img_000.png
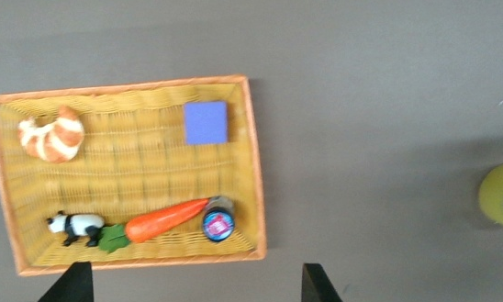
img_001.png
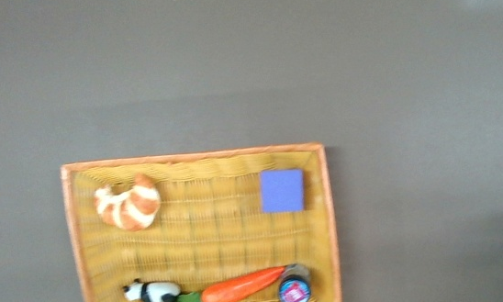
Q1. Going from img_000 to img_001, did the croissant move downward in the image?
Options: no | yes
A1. yes

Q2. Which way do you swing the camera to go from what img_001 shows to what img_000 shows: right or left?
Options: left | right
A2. right

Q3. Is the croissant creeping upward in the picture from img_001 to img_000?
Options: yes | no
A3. yes

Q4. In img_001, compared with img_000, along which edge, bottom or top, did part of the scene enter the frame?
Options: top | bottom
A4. top

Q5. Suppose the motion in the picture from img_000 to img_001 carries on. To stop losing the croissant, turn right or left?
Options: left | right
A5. right

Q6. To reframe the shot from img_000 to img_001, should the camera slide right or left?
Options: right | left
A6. left

